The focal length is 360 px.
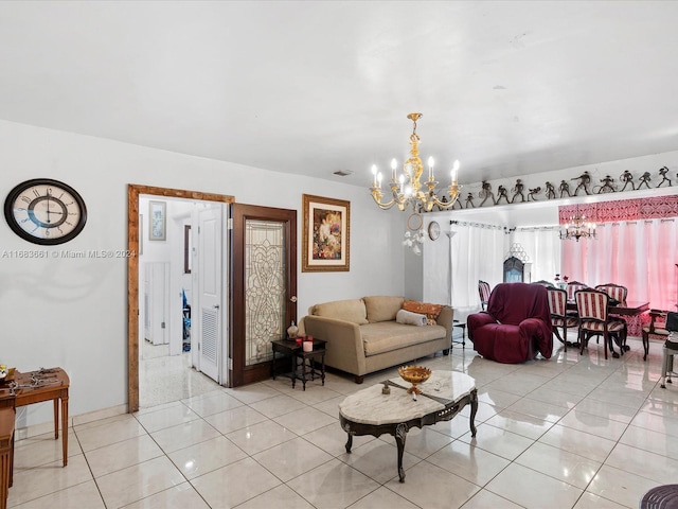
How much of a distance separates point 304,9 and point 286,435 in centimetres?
295

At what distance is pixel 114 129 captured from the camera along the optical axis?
313 centimetres

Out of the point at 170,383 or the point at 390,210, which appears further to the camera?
the point at 390,210

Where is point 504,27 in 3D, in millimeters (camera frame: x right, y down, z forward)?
(802, -1099, 1762)

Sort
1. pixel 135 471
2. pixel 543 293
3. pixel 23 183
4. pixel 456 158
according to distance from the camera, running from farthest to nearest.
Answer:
pixel 543 293 → pixel 456 158 → pixel 23 183 → pixel 135 471

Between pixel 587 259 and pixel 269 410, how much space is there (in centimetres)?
718

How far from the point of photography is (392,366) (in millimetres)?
4695

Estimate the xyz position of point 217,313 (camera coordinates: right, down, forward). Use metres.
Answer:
(-1.42, 0.69, 4.27)

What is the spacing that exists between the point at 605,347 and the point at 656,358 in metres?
0.83

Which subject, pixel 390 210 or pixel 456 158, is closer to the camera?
pixel 456 158

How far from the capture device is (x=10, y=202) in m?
2.91

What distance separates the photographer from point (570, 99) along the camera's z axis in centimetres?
257

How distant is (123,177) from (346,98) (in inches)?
92.0

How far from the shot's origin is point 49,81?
228 centimetres

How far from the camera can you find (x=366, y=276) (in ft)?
18.8

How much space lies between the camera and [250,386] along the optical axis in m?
4.19

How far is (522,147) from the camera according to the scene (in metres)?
3.70

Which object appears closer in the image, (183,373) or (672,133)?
(672,133)

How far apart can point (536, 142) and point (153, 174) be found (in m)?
3.79

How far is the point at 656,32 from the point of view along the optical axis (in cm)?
181

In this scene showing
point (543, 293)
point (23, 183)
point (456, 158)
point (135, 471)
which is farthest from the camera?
point (543, 293)

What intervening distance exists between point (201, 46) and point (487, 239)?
717 cm

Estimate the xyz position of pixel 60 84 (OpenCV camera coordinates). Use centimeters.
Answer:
(-177, -108, 232)
